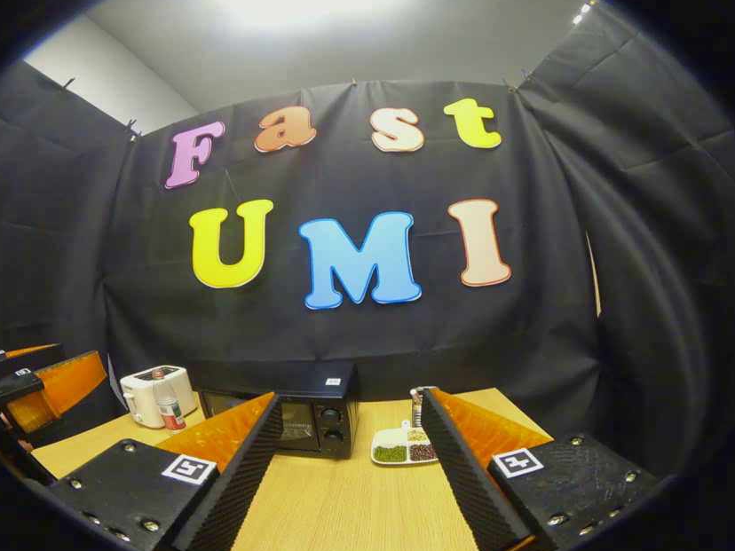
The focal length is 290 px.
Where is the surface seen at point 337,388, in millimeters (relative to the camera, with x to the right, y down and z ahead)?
(-58, 261, 536)

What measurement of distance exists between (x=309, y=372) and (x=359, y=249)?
42.9cm

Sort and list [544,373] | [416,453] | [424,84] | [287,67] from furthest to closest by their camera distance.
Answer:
[287,67], [424,84], [544,373], [416,453]

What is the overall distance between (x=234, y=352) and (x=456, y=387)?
2.400 feet

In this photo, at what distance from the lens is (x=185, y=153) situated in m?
0.913

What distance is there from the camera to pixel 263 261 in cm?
86.3

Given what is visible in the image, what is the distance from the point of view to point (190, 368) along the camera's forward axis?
810 millimetres

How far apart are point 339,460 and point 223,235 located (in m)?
0.845

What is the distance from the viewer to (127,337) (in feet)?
2.548

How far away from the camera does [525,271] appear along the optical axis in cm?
83.1

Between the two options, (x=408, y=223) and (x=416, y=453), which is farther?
(x=408, y=223)

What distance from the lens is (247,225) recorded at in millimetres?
876

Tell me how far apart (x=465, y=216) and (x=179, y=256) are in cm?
99.2

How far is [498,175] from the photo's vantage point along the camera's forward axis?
87.3cm

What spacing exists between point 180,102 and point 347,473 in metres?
3.196

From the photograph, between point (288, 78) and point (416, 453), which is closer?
point (416, 453)

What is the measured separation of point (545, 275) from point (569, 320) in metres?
0.199

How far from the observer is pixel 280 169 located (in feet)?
2.959

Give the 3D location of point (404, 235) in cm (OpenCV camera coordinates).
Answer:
(11.3, -13.8, 85.3)

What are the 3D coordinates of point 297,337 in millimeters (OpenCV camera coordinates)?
(-213, 218, 838)

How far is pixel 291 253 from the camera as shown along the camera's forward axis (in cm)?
86.5

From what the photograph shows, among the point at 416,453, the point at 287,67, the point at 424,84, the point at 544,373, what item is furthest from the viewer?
the point at 287,67

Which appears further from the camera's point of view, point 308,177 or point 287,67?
point 287,67
